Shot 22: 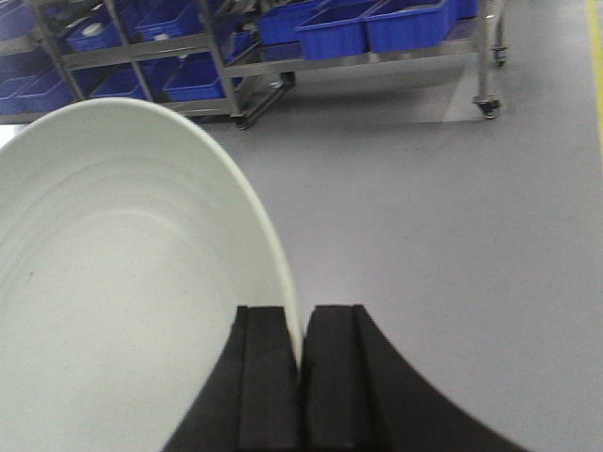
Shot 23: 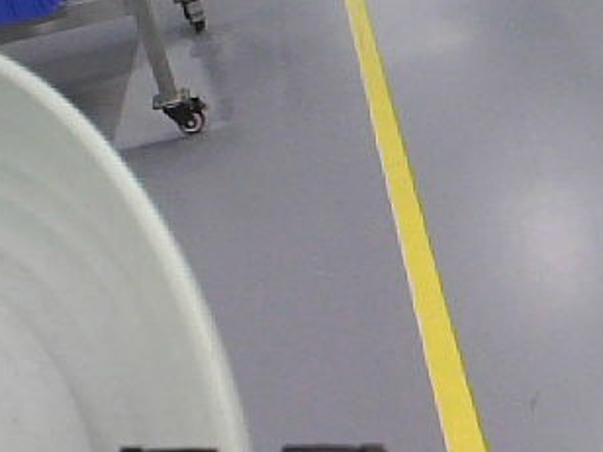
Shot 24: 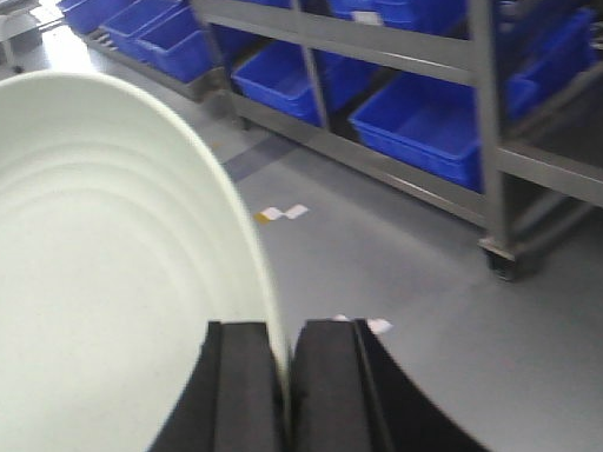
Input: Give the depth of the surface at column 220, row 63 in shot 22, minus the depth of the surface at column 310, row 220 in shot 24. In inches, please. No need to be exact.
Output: 37 in
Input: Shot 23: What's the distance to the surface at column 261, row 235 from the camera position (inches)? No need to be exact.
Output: 80 in
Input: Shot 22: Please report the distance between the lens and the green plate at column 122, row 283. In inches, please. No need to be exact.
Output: 8 in
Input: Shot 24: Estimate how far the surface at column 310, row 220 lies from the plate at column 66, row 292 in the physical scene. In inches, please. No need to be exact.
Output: 64 in
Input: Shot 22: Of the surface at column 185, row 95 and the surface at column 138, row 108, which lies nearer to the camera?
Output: The surface at column 138, row 108
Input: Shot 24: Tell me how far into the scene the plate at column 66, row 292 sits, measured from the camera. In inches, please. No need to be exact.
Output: 8 in
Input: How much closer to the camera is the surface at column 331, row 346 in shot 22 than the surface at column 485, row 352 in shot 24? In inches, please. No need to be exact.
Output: 47 in
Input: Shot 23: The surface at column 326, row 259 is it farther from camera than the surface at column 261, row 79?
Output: Nope
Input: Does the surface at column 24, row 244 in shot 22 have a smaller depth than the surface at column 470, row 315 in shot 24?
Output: Yep
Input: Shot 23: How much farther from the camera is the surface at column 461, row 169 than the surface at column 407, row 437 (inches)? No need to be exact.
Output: 23 in
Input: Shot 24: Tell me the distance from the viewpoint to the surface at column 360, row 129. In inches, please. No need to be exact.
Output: 66 in
